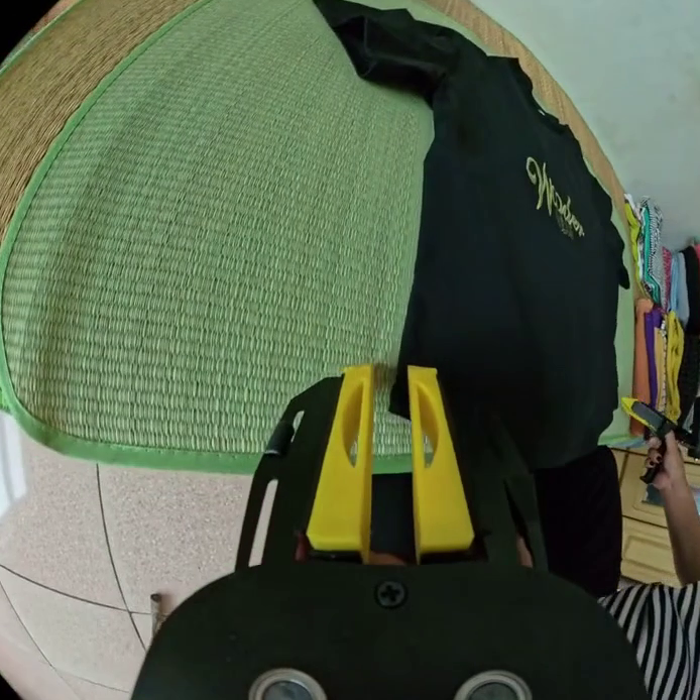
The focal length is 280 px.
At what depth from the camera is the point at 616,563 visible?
24.5 cm

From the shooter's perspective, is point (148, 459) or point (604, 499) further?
point (604, 499)

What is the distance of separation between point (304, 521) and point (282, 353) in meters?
0.100

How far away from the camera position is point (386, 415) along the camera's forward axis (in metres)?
0.172

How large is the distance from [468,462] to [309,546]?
50 mm

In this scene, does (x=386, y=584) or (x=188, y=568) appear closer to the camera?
(x=386, y=584)

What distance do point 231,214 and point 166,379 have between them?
0.304 feet

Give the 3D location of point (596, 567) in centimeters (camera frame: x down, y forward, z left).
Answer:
(34.2, 24.9, -38.4)

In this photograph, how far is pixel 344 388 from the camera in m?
0.108

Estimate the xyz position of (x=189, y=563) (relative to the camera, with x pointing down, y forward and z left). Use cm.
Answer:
(49.3, 50.8, 41.4)

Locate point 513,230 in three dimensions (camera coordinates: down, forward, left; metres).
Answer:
(-0.119, 0.230, -0.151)

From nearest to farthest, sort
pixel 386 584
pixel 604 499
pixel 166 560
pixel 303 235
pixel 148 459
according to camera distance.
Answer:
pixel 386 584 < pixel 148 459 < pixel 303 235 < pixel 604 499 < pixel 166 560

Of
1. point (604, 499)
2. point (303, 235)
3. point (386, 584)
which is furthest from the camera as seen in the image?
point (604, 499)

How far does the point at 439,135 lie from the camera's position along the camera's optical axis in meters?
0.206

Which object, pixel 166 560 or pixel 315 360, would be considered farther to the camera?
pixel 166 560

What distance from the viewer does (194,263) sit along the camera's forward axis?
0.442 ft

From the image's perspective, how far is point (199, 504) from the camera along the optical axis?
0.538 metres

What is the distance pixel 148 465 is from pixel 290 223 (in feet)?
0.494

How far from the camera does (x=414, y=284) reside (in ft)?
0.621

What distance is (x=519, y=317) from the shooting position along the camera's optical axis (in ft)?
0.739

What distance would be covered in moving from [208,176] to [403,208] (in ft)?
0.432

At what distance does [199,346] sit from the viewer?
13.4 cm

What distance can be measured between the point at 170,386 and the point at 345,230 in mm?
133
